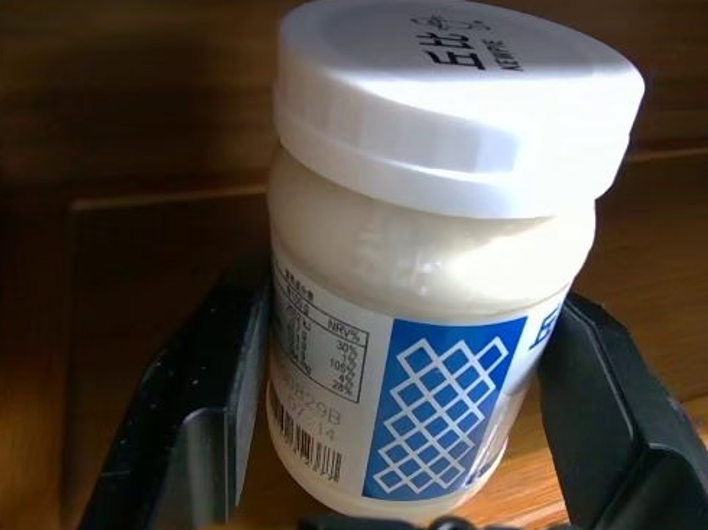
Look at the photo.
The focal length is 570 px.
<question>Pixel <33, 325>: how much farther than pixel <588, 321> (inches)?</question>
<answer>3.0 in</answer>
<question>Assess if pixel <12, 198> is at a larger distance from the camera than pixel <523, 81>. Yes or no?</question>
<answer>Yes</answer>
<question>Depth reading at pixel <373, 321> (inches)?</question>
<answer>3.0 in</answer>
